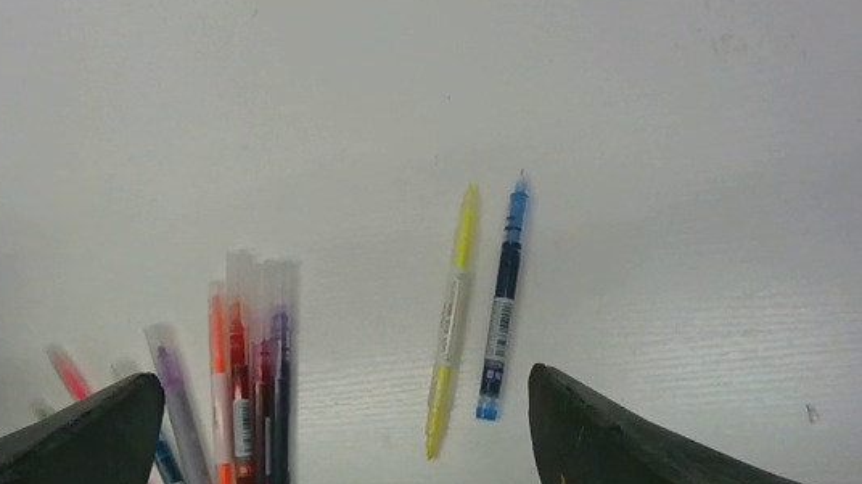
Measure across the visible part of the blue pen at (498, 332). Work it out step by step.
Real size: about 12.2 cm
Edges: (486, 420), (522, 175)
Size in the image = sqrt((522 - 486)^2 + (420 - 175)^2) = 248 px
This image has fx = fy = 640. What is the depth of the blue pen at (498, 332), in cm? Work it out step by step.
Depth = focal length * real size / size in the image = 640 * 12.2 / 248 = 31.5 cm
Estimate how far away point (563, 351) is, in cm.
29.5
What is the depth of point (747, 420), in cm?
26.4
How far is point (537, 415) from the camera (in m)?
0.142
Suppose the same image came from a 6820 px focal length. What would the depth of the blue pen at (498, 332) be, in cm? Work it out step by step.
Depth = focal length * real size / size in the image = 6820 * 12.2 / 248 = 335.5 cm
